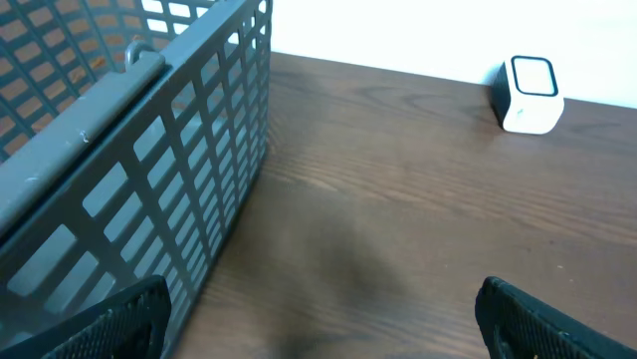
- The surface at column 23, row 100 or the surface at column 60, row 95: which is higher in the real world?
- Of the surface at column 23, row 100 and the surface at column 60, row 95, the surface at column 23, row 100 is higher.
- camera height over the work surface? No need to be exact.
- The camera is 0.36 meters above the work surface.
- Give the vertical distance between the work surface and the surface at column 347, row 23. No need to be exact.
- Measured up from the work surface, the surface at column 347, row 23 is at 0.08 meters.
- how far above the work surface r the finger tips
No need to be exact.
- The tool tip's height over the work surface is 0.26 meters.
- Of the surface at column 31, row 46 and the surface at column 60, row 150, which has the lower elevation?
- Of the surface at column 31, row 46 and the surface at column 60, row 150, the surface at column 31, row 46 is lower.
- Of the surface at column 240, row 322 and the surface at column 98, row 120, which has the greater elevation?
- The one that's higher is the surface at column 98, row 120.
